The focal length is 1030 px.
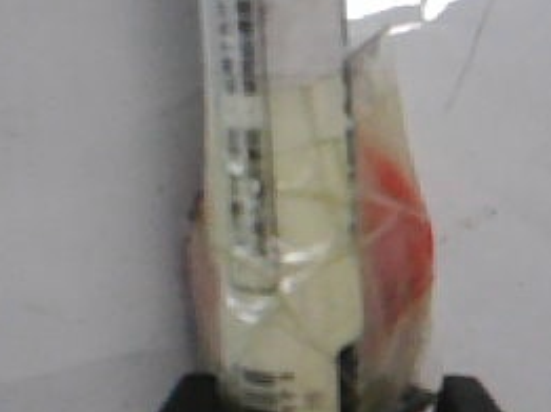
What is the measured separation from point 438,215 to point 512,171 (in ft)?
0.04

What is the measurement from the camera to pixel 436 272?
5.39 inches

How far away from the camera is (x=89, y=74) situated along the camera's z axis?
0.13m

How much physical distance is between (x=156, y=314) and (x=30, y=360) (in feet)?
0.05

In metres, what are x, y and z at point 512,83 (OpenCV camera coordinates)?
(0.031, -0.016, 0.133)

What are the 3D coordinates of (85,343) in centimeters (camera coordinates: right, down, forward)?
(-2.4, 1.7, 13.3)

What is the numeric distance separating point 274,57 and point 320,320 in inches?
1.09

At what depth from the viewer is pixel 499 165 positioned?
0.14 metres

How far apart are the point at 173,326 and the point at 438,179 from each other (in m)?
0.04

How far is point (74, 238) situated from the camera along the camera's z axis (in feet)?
0.43

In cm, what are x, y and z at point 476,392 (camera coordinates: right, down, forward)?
(2.2, 2.0, 11.1)

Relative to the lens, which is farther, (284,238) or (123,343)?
(123,343)

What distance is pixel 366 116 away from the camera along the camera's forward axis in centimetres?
11.0

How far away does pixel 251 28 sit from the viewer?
99mm

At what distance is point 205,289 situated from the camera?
0.12m

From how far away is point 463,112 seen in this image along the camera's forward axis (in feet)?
0.44

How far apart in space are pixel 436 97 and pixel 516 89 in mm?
11

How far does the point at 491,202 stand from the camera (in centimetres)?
13.6

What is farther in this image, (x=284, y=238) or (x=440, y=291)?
(x=440, y=291)

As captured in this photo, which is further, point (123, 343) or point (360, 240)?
point (123, 343)

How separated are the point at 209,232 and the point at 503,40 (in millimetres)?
49
